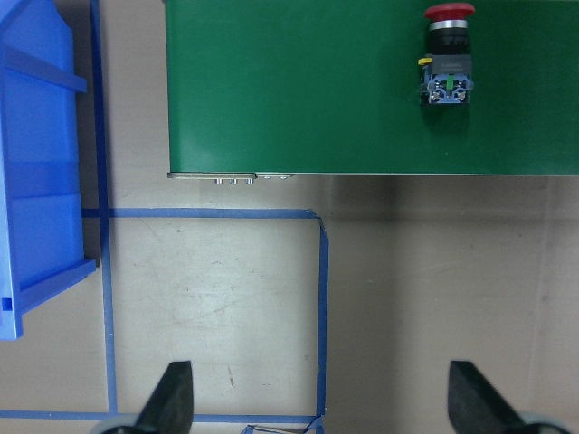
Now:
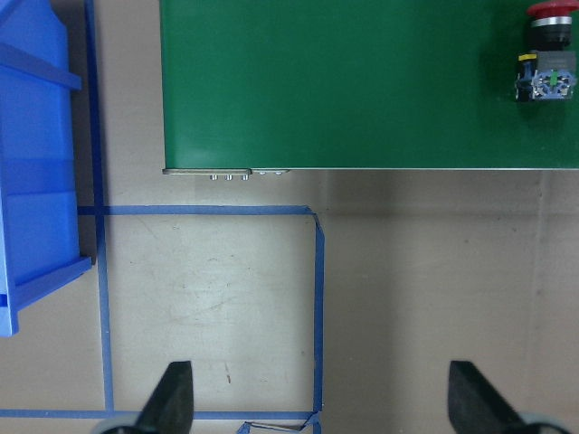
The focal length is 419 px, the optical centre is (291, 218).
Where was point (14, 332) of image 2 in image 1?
[19, 335]
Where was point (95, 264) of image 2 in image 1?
[99, 266]
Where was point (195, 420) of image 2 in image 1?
[198, 423]
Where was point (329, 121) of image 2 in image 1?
[335, 126]
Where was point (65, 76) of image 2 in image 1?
[71, 78]
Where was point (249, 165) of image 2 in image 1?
[253, 169]
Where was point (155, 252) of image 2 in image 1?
[159, 255]
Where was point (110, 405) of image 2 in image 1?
[114, 407]
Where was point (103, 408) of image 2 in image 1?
[106, 410]
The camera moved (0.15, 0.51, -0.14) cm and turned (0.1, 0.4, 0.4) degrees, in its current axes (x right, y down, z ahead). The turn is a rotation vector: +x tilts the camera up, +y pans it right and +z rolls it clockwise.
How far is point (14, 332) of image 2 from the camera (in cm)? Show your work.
Same point in image 1: (19, 335)
Lens distortion: small
Without the rotation = (19, 335) rotated by (-0.1, -0.4, -0.4) degrees = (16, 338)
Disparity in y = 338 − 332 = 6 px, too small to triangulate
Depth by eye ≈ 32.8 cm
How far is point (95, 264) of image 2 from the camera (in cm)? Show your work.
Same point in image 1: (99, 266)
Lens distortion: small
Without the rotation = (99, 266) rotated by (-0.1, -0.4, -0.4) degrees = (96, 268)
Disparity in y = 268 − 264 = 4 px, too small to triangulate
Depth by eye ≈ 46.3 cm
